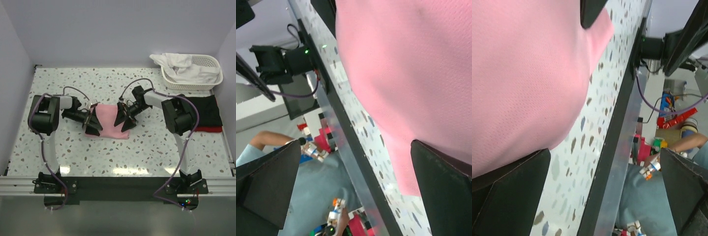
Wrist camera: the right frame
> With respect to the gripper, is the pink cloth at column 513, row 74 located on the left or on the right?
left
